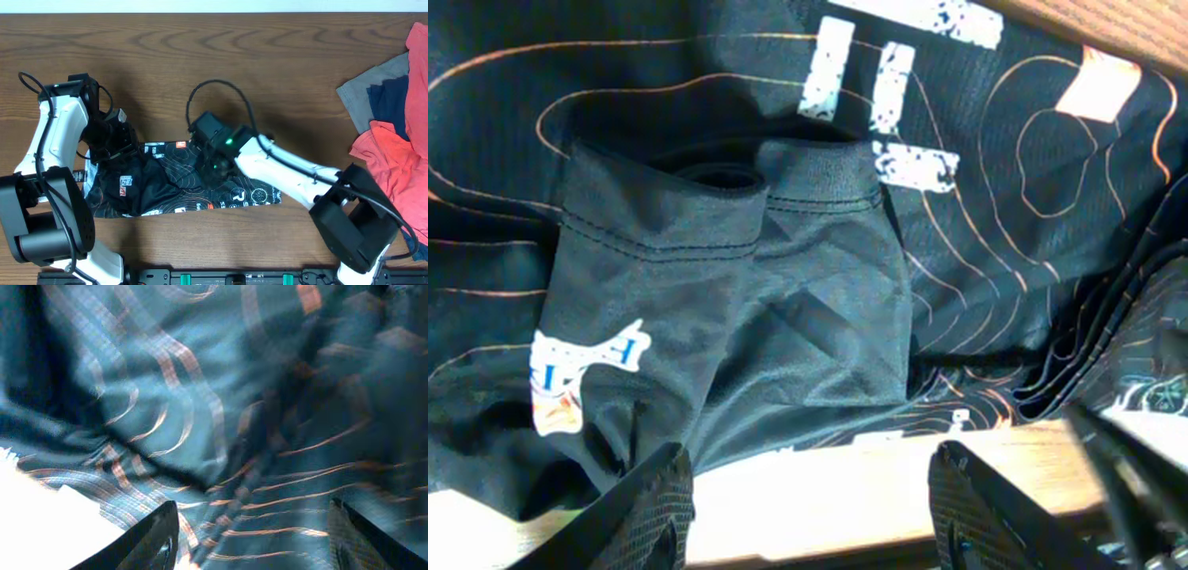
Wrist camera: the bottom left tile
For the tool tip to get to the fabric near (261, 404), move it 0 centimetres to the right, 3 centimetres up and 3 centimetres forward.
